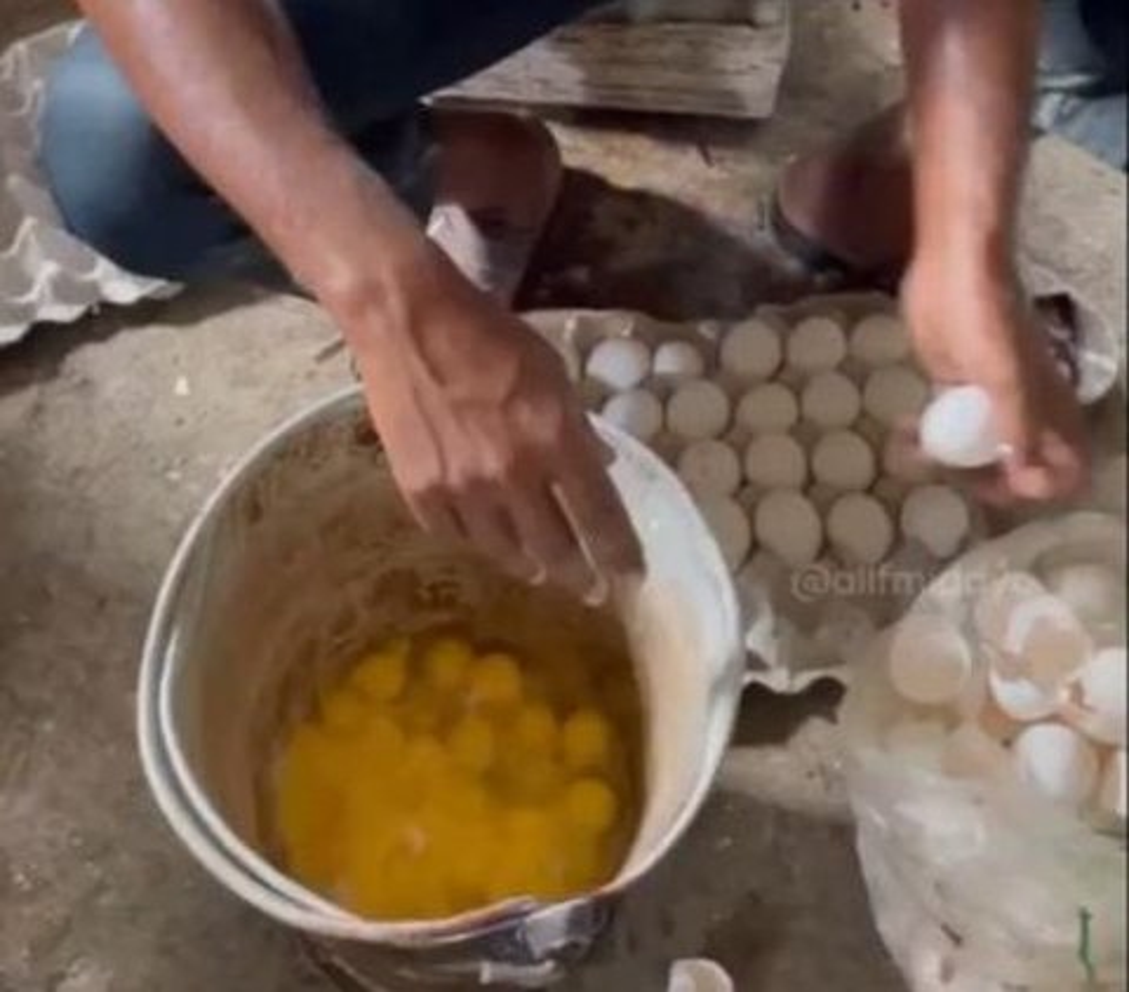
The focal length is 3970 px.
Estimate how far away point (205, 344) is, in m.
2.471
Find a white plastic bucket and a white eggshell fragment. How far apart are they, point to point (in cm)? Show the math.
White plastic bucket: pixel (346, 588), depth ≈ 223.7 cm
White eggshell fragment: pixel (1045, 640), depth ≈ 201.7 cm
Offset in the image plane ≈ 36.7 cm
Depth offset = 223.7 - 201.7 = 22.0 cm
Total distance = √(offset in the image plane² + depth offset²) = √(36.7² + 22.0²) = 42.8 cm
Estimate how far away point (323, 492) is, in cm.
217.4
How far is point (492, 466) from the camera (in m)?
1.867
